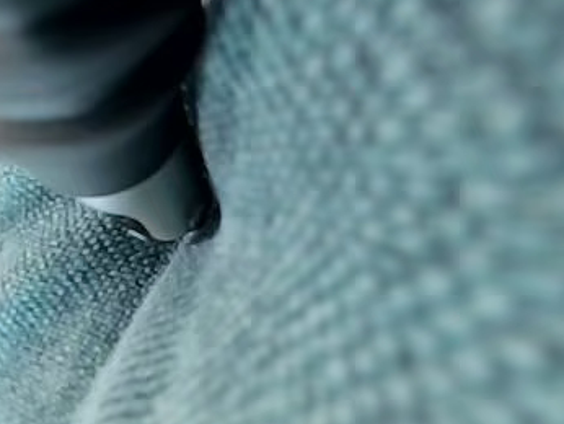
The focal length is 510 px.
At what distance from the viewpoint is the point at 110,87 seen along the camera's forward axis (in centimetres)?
6.6

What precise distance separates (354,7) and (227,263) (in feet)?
0.14

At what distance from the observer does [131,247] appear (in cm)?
10.0

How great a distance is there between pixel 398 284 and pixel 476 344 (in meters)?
0.01

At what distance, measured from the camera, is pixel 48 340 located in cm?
10.1

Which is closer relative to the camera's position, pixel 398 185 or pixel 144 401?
pixel 398 185

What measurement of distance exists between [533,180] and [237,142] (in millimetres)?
42

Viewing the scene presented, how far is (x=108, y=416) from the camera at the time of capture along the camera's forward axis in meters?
0.09

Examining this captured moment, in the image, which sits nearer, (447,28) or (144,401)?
(447,28)

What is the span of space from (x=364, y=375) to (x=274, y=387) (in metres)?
0.01

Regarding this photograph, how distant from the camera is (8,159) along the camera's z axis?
75mm

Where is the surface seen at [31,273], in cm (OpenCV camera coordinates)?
(-5.3, 1.3, 10.6)

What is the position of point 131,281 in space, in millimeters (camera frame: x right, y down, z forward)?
(-30, 14, 99)

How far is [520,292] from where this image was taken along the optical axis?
0.163 feet

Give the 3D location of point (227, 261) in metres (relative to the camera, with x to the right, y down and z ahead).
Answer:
(-0.009, 0.008, 0.083)

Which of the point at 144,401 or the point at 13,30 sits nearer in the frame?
the point at 13,30

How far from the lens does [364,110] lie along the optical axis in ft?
0.20

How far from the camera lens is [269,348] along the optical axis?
0.07 m

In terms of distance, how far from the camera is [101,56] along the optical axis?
0.198ft
